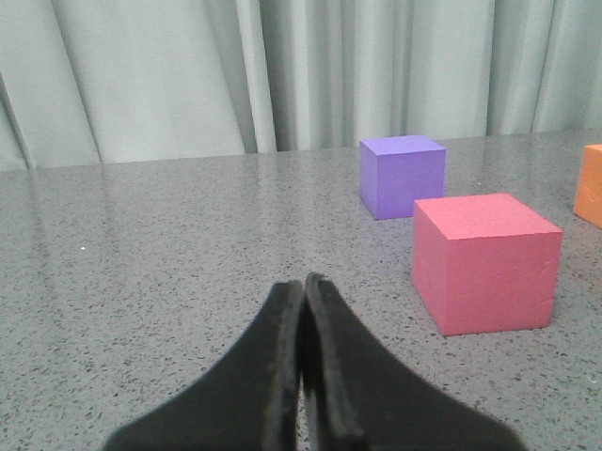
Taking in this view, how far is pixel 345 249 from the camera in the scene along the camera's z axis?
1.176 ft

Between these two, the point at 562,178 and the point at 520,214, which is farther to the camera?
the point at 562,178

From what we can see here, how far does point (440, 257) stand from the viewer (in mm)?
249

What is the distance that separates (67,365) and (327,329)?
0.700 feet

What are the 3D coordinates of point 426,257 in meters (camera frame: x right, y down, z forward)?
(0.074, 0.032, 0.274)

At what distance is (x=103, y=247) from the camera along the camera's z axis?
0.386 meters

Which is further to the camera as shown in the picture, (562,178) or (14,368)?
(562,178)

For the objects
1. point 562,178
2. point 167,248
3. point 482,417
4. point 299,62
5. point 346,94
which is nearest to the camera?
point 482,417

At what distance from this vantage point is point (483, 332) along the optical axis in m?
0.255

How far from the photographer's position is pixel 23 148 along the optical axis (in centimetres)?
63.5

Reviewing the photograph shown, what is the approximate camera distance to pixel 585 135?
645 mm

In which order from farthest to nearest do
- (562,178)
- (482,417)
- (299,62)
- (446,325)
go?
1. (299,62)
2. (562,178)
3. (446,325)
4. (482,417)

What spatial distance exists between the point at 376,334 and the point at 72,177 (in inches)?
18.96

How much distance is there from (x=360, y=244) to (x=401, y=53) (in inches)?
15.68

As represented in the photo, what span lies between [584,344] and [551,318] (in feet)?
0.078

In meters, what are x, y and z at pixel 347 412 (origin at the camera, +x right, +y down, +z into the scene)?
(0.006, 0.028, 0.064)

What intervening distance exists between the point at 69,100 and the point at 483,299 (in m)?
0.570

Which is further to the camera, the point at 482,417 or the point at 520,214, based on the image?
the point at 520,214

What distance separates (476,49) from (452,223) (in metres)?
0.468

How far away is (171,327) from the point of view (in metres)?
0.276

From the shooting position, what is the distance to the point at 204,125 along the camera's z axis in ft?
2.095

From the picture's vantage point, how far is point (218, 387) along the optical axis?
2.75 inches

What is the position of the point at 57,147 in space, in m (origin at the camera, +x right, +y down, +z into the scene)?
(-0.330, -0.077, 0.628)
